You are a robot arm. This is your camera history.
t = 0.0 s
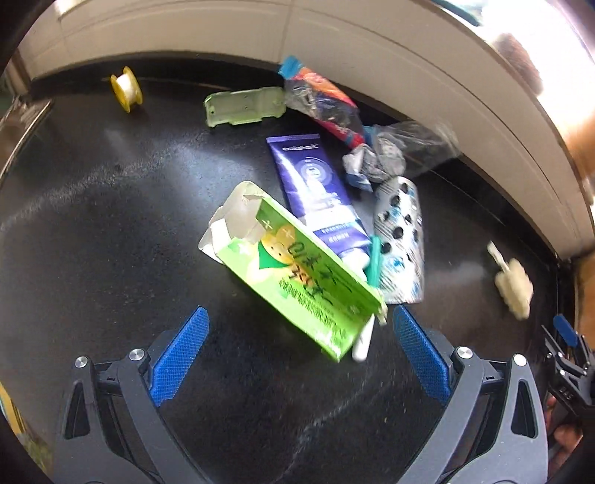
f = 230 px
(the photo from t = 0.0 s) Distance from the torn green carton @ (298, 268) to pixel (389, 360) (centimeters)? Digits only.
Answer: 11.3
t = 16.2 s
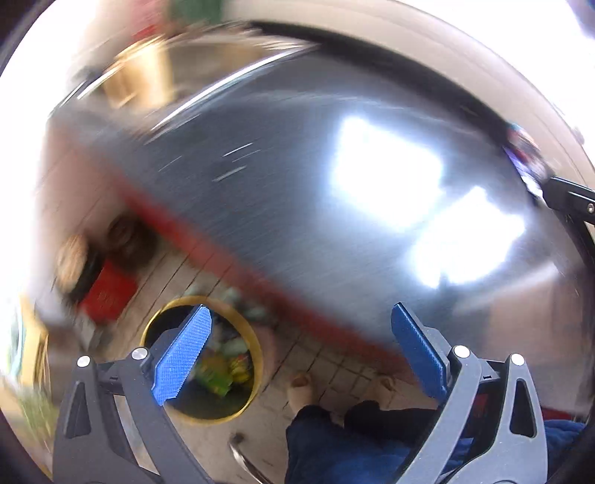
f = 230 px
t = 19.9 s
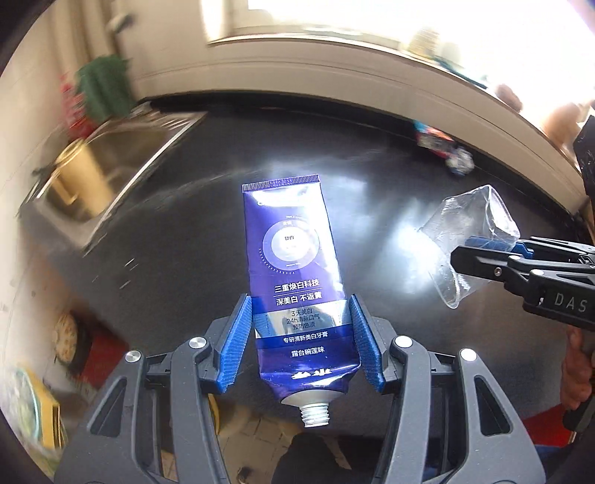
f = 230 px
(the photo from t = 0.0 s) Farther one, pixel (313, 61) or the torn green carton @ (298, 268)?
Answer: pixel (313, 61)
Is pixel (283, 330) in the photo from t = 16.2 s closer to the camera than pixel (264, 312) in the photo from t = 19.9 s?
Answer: No
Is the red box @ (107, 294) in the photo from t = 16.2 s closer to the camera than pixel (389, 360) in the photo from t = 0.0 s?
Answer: No
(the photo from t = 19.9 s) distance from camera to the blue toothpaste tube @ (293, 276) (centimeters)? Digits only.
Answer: 12.1
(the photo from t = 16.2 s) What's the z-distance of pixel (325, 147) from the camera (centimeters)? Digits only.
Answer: 21.0
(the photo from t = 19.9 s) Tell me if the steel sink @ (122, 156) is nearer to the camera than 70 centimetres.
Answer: Yes
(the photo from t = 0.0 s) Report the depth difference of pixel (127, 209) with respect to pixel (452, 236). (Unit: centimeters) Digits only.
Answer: -6.4
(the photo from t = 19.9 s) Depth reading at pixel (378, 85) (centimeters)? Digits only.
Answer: 35.0
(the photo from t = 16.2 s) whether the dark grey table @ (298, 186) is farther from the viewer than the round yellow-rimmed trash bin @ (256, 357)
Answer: No
